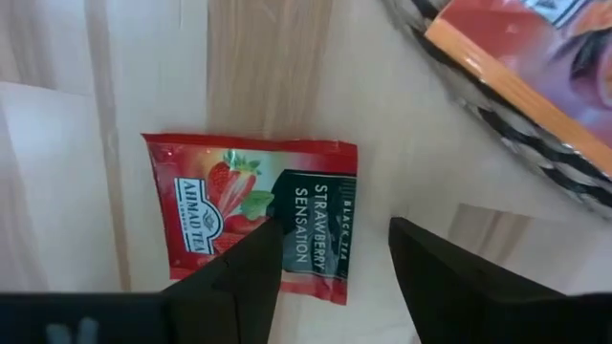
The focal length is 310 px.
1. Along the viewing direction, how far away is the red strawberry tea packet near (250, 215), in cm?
Estimated at 10cm.
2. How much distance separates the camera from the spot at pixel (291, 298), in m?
Maybe 0.12m.
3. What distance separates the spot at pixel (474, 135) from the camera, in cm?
Depth: 9cm.
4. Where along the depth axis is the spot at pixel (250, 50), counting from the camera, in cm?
About 9cm.
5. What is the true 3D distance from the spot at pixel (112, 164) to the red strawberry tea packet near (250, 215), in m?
I get 0.06m.
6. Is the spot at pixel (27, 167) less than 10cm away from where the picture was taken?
Nope.
